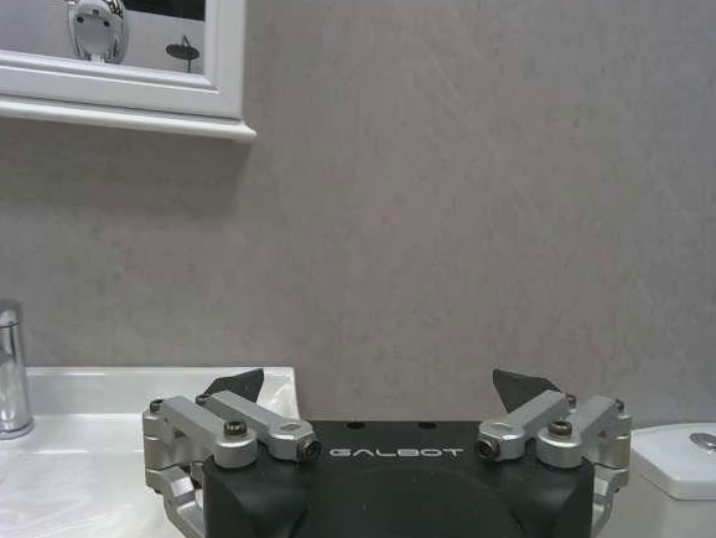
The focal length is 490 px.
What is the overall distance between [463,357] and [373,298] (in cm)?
17.3

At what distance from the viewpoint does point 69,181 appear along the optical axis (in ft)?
1.87

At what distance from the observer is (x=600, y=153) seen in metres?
0.67

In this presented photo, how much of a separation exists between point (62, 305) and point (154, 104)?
273mm

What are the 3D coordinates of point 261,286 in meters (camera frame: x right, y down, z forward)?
(-0.123, 0.023, 0.621)

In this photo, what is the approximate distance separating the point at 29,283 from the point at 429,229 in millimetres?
500

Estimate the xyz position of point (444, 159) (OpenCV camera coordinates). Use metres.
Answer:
(0.113, -0.144, 0.633)

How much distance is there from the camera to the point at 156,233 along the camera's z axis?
57.9 centimetres

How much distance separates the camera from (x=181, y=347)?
0.63 meters

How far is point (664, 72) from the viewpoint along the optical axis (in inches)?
26.51

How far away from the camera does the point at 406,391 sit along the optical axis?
0.71 m

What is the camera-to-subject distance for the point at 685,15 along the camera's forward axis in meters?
0.66

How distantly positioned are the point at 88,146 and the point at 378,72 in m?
0.37

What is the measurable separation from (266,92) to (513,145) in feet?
1.09

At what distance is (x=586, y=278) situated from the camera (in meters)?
0.72

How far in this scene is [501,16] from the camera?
0.63 m

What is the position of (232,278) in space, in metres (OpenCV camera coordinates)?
(-0.158, 0.012, 0.610)

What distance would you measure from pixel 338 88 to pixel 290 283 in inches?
9.90
